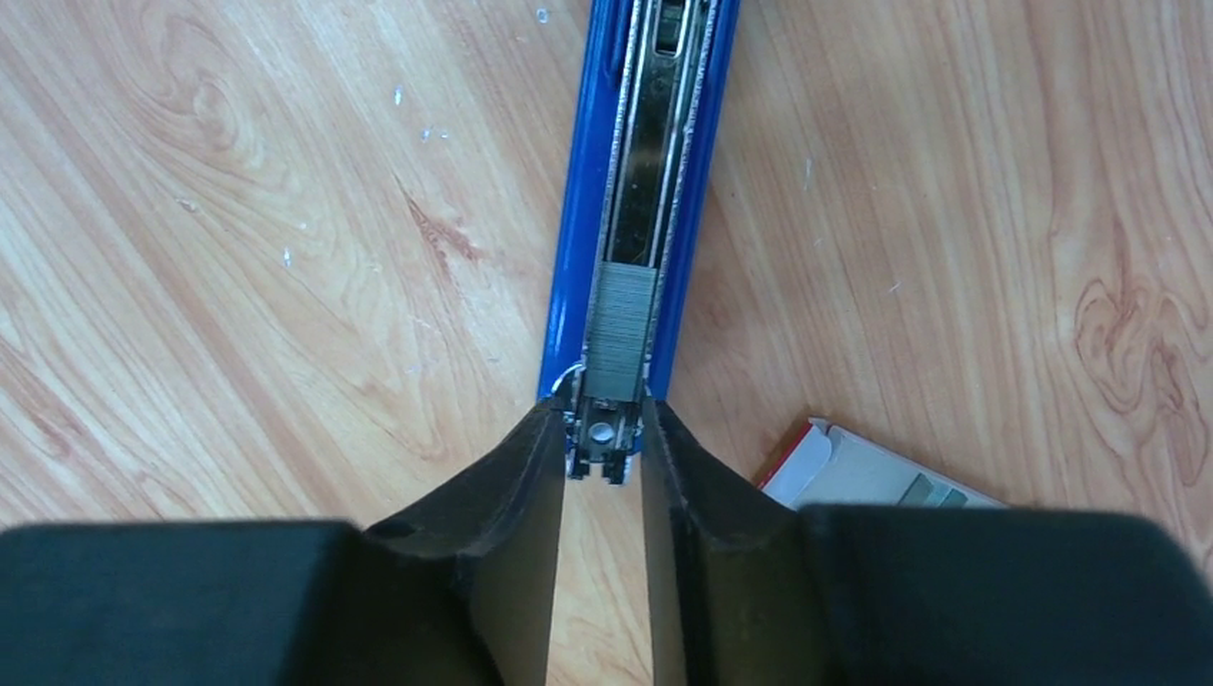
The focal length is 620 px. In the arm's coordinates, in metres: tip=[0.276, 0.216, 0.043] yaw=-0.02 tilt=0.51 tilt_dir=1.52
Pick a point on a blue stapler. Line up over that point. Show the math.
Blue stapler: at (658, 42)
Where the gripper would land: (575, 413)
Gap right in the image ≈ 0.019 m
Gap up in the image ≈ 0.081 m
Image right, in the arm's axes = (cos(yaw), sin(yaw)) = (cos(-0.02), sin(-0.02)) = (1.000, -0.020)
Image up, in the arm's axes = (-sin(yaw), cos(yaw)) = (0.020, 1.000)
Move = gap right · image right + gap up · image up = 0.019 · (1.000, -0.020) + 0.081 · (0.020, 1.000) = (0.021, 0.081) m
New position = tip + move = (0.276, 0.216) + (0.021, 0.081) = (0.297, 0.297) m
Distance to move = √(0.021² + 0.081²) = 0.084 m
Lined up before moving (within 0.02 m)? 0.084 ≥ 0.02, so no
